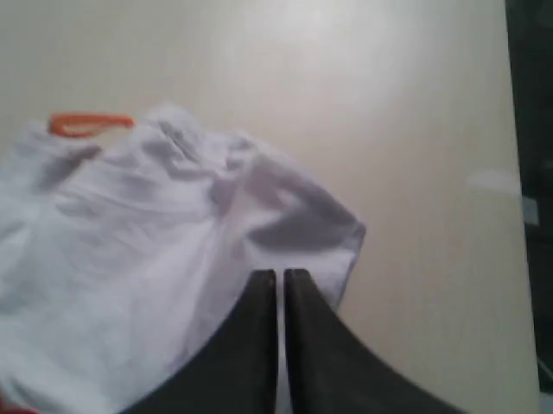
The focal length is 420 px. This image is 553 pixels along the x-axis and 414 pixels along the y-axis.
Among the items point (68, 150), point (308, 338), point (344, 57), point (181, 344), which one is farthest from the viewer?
point (344, 57)

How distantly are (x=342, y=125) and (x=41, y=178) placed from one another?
21.0 cm

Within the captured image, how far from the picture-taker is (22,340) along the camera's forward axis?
0.22m

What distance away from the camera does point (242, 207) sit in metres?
0.27

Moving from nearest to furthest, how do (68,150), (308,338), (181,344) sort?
(308,338) < (181,344) < (68,150)

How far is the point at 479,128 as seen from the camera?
342 millimetres

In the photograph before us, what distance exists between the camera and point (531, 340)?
266 millimetres

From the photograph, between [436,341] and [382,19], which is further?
[382,19]

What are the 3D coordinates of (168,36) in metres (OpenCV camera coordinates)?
(-0.086, -0.121, 0.343)

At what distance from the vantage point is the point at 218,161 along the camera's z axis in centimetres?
28.7

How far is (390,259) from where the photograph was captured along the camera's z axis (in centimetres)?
27.8

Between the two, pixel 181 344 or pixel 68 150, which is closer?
pixel 181 344

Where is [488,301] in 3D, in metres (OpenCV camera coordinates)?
(0.136, 0.072, 0.273)

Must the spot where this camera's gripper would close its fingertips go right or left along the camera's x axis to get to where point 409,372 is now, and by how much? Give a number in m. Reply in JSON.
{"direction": "right", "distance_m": 0.075}

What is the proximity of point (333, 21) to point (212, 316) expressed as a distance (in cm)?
27.6

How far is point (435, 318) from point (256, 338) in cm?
21.6

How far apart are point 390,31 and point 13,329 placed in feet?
1.17

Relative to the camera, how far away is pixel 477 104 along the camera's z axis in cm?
35.4

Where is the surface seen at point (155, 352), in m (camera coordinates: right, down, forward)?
(-0.061, 0.084, 0.219)

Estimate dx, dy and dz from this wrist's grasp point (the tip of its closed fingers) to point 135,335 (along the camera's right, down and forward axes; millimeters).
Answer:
(-75, 46, 104)

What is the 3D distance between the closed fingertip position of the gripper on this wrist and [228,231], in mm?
145

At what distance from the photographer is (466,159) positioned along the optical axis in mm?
325

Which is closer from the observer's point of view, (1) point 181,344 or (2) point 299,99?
(1) point 181,344

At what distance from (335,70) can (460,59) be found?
4.60 inches

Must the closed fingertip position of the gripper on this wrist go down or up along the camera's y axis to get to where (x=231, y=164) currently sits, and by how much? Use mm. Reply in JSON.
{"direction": "up", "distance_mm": 48}

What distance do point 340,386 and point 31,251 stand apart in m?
0.22

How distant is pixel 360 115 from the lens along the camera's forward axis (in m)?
0.33
